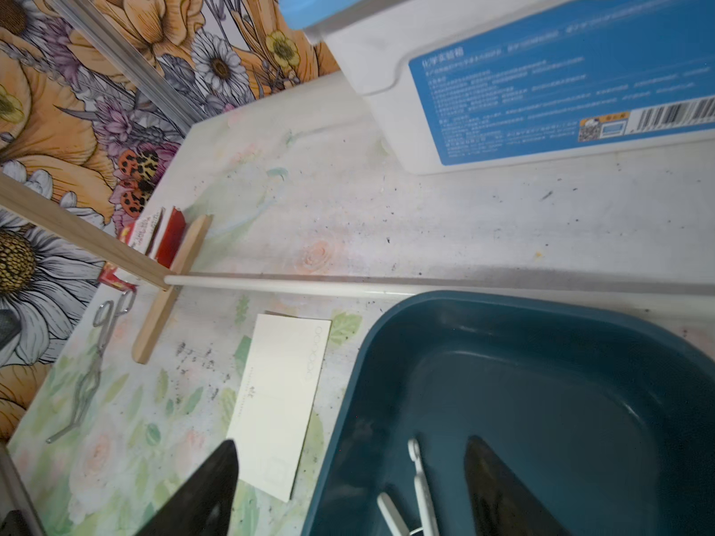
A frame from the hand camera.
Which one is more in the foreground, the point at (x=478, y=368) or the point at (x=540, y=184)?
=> The point at (x=478, y=368)
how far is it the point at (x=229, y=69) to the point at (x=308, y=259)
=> 50.0 cm
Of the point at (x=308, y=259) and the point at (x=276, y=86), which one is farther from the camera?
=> The point at (x=276, y=86)
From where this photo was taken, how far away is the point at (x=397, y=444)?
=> 21.1 cm
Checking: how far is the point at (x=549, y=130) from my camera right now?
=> 22.7 cm
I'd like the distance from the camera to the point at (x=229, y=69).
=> 61.6 cm
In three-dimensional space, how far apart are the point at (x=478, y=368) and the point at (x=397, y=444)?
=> 7.6 cm
